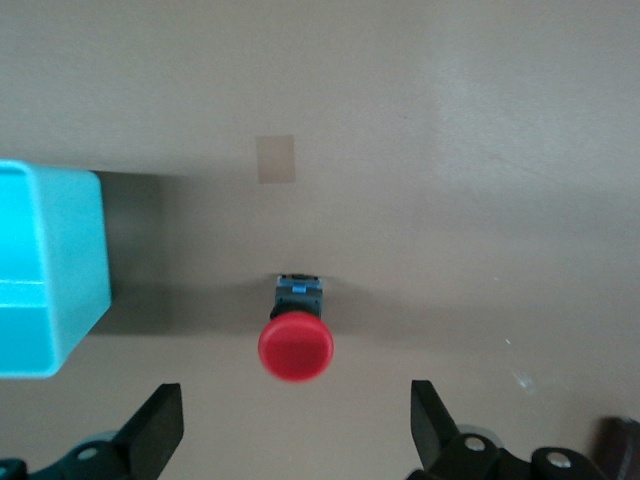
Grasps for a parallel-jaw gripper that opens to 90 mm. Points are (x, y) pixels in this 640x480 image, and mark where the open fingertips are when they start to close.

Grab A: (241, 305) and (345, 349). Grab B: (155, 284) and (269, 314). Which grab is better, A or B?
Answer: A

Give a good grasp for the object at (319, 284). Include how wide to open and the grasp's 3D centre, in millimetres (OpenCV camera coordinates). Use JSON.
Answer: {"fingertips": [[244, 324], [347, 326]], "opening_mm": 60, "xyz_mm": [-16, 47, 225]}

